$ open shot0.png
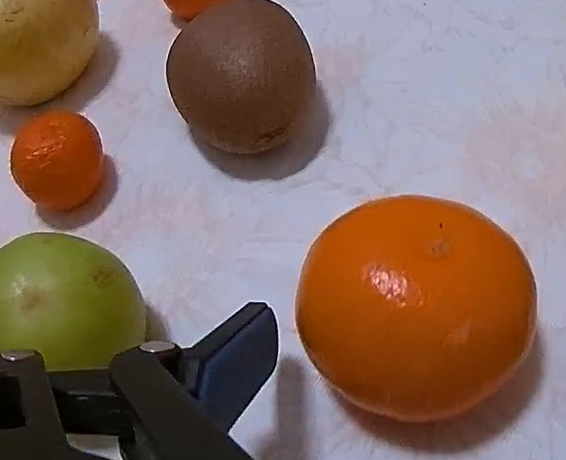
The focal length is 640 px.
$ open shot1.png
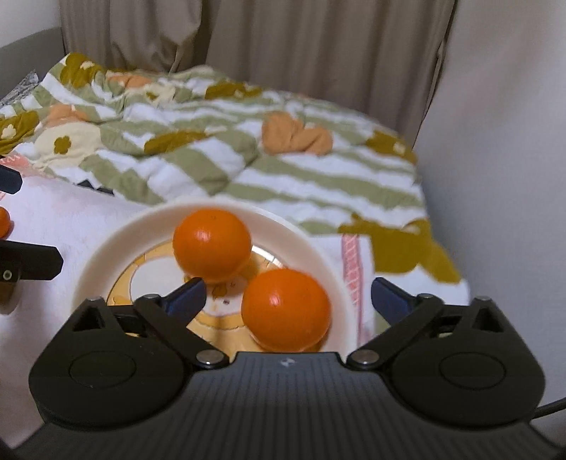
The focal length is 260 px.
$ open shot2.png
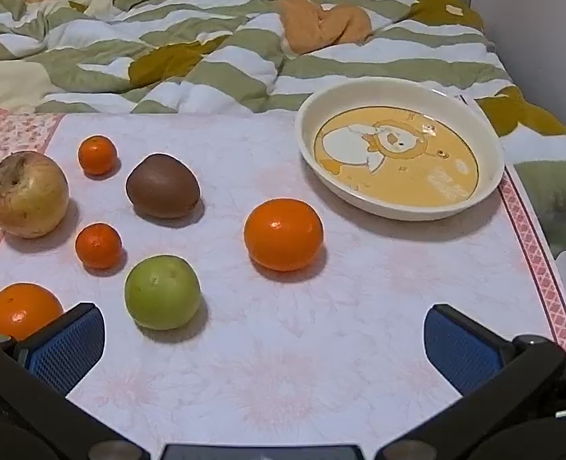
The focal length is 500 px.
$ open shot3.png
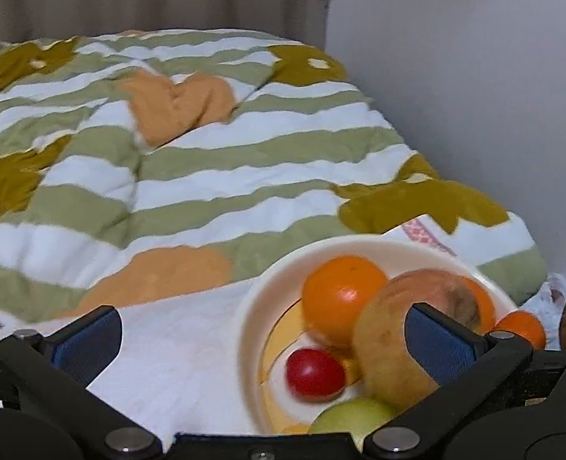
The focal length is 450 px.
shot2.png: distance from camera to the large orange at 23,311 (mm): 294
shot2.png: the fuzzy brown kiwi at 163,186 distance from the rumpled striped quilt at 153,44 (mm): 707
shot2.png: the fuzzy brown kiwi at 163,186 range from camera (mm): 396
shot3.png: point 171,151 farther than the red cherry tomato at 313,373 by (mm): 489
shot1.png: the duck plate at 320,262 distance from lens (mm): 198
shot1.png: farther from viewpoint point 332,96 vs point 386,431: point 332,96
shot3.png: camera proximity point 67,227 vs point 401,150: point 67,227
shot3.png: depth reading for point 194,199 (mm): 651
